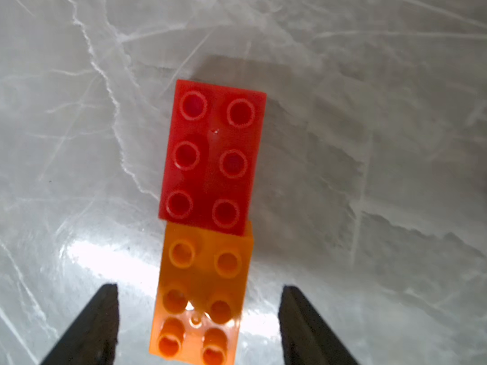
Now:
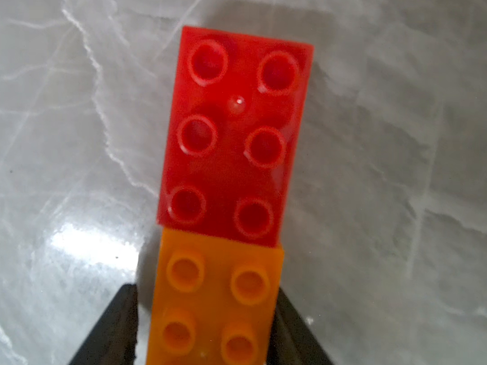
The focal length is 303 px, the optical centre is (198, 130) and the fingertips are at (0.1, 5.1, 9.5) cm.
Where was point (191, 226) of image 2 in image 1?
[182, 220]
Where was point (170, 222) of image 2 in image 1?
[167, 217]
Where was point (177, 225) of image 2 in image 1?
[173, 219]
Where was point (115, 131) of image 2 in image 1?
[128, 151]
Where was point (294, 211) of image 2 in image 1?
[263, 212]
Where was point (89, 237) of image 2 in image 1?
[107, 232]
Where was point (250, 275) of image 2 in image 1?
[227, 256]
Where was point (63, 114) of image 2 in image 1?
[90, 138]
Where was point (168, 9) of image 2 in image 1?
[168, 62]
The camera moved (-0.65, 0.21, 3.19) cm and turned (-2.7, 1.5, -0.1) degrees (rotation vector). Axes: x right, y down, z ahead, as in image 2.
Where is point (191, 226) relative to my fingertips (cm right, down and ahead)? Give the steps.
Match in image 1: (182, 220)
Lens distortion: small, but non-square pixels can throw off triangulation
Depth ≈ 7.6 cm
Right of the camera = (x − centre x) × depth / focal length = (191 − 198) × 7.6 / 303 = -0.2 cm
Down from the camera = (y − centre y) × depth / focal length = (226 − 130) × 7.6 / 303 = 2.4 cm
Offset = (right, down, depth) − fingertips = (-0.2, 2.4, 7.6) − (0.1, 5.1, 9.5) = (-0.3, -2.7, -1.9) cm
Between the fingers? no
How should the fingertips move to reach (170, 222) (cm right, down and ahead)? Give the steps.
Match in image 1: (167, 217)
Lens distortion: small, but non-square pixels can throw off triangulation
Depth ≈ 7.6 cm
Right of the camera = (x − centre x) × depth / focal length = (170 − 198) × 7.6 / 303 = -0.7 cm
Down from the camera = (y − centre y) × depth / focal length = (222 − 130) × 7.6 / 303 = 2.3 cm
Offset = (right, down, depth) − fingertips = (-0.7, 2.3, 7.6) − (0.1, 5.1, 9.5) = (-0.8, -2.8, -1.9) cm
Between the fingers? no
